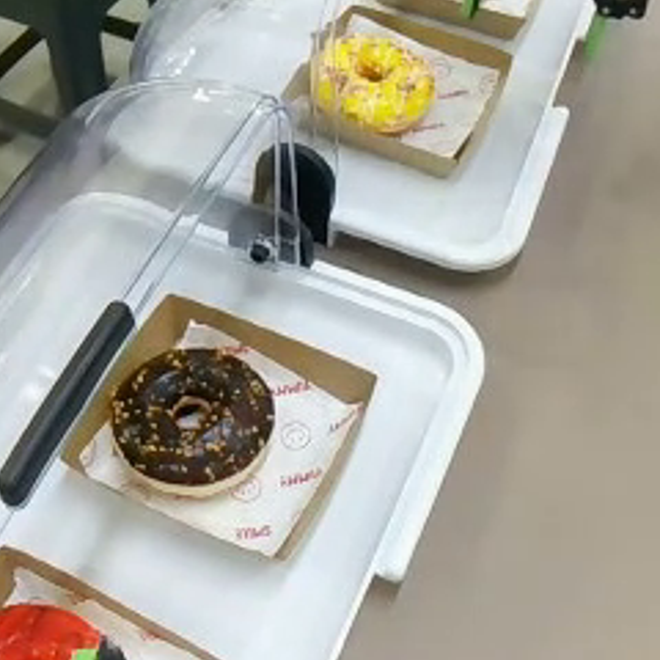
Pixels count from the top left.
1. If the red donut located at [23, 642] and the chocolate donut located at [193, 416] traded places in a tray, with the red donut located at [23, 642] moving to where the chocolate donut located at [193, 416] is, which way in the image would the red donut located at [23, 642] move, right or left?
Right.
2. For a loop over y counting down from height-1 in top-left-origin pixel coordinates, which is reached first, the chocolate donut located at [193, 416] or the red donut located at [23, 642]?
The red donut.
3. To push the chocolate donut located at [193, 416] toward the red donut located at [23, 642], should I put my hand on the right or left side of the chocolate donut located at [193, 416], as seen from the camera?
Right.
